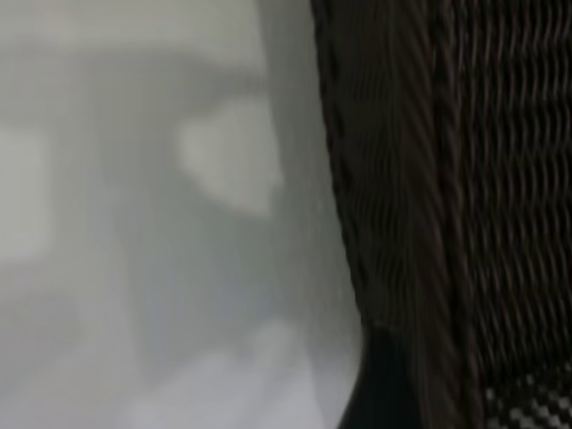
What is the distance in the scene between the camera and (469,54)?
0.265m

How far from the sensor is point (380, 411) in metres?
0.092

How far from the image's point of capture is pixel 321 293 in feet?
0.923

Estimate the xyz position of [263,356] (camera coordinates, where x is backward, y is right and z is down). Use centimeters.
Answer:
(-27.8, -1.0, 6.2)

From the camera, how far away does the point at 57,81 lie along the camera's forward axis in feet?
0.800

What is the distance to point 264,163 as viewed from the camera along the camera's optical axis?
268 mm

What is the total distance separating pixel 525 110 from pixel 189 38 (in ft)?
0.479

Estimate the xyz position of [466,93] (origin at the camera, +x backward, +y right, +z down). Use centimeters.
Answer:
(-26.6, 7.6, -5.1)

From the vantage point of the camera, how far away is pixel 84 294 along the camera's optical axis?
0.255 meters

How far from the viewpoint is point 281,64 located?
0.265 metres

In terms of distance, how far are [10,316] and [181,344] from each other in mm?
66

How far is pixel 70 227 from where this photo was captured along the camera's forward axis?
0.250 metres

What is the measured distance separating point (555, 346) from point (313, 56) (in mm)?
174

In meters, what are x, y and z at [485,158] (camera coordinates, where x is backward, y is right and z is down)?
(-0.273, 0.086, -0.024)

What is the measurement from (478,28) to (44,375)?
0.736 feet

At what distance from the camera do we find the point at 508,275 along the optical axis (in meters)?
0.284

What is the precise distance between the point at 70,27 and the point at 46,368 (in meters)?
0.131
